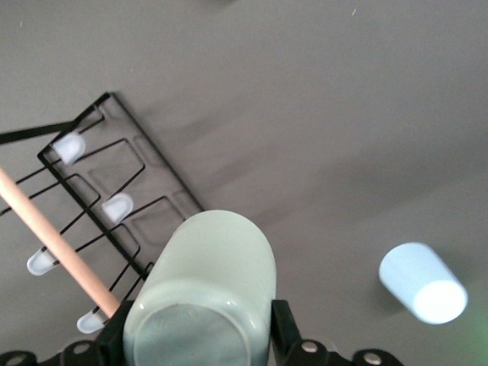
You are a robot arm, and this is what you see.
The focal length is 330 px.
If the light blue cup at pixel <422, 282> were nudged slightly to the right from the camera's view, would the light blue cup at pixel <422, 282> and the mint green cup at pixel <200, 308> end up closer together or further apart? Further apart.
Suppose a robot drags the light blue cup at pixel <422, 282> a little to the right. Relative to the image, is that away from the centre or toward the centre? Away from the centre.
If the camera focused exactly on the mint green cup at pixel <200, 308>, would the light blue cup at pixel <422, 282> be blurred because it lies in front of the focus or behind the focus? Behind the focus.
